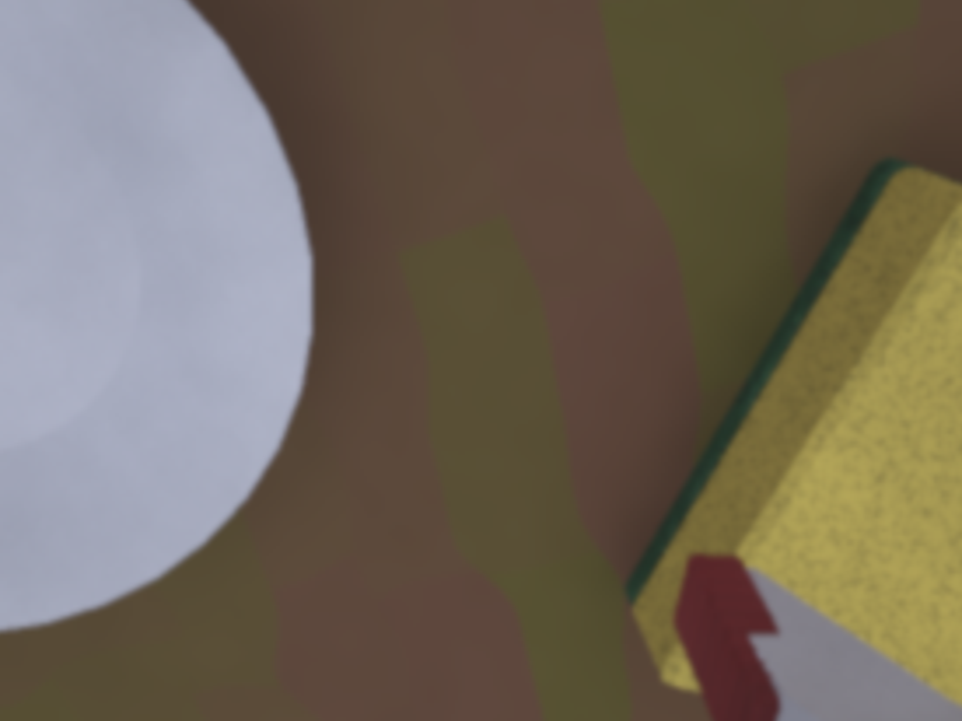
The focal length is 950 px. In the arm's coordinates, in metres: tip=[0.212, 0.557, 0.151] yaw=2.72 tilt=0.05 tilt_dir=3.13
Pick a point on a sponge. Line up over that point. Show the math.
Sponge: pixel (953, 432)
Going straight down, the gripper lands at: (324, 282)
Gap right in the picture ≈ 0.117 m
Gap up in the picture ≈ -0.013 m
Picture right, in the arm's axes = (cos(yaw), sin(yaw)) = (cos(2.72), sin(2.72)) = (-0.912, 0.409)
Picture up, in the arm's axes = (-sin(yaw), cos(yaw)) = (-0.409, -0.912)
Move = gap right * picture right + gap up * picture up = 0.117 * (-0.912, 0.409) + (-0.013) * (-0.409, -0.912) = (-0.101, 0.060) m
New position = tip + move = (0.212, 0.557) + (-0.101, 0.060) = (0.111, 0.617) m
Length of the move = sqrt((-0.101)^2 + 0.060^2) = 0.117 m
Lined up already (within 0.02 m)? 0.117 >= 0.02, so no
